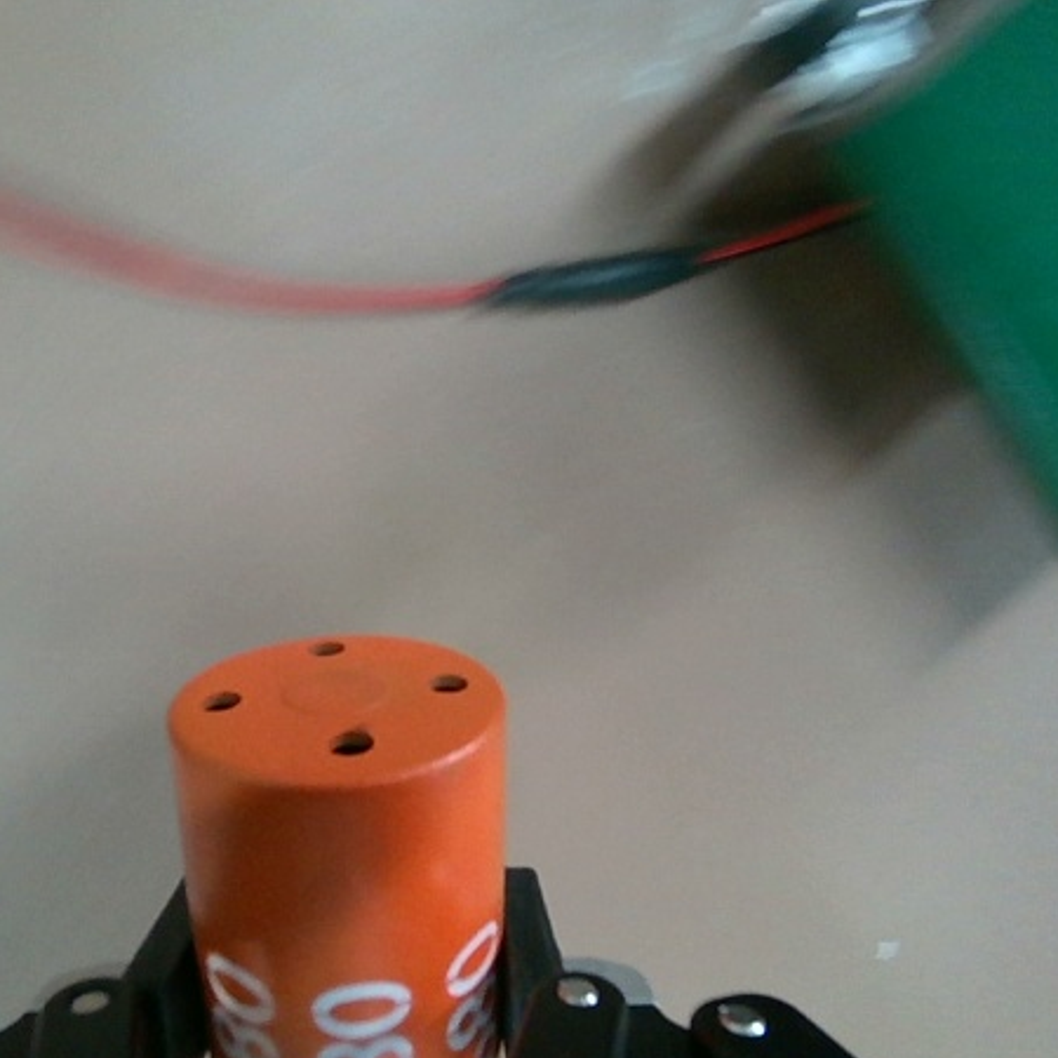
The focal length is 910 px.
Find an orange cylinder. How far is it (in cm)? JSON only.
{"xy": [342, 762], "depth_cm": 10.2}
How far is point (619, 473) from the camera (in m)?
0.26
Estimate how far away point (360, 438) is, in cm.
24.3
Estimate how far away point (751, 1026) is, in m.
0.10
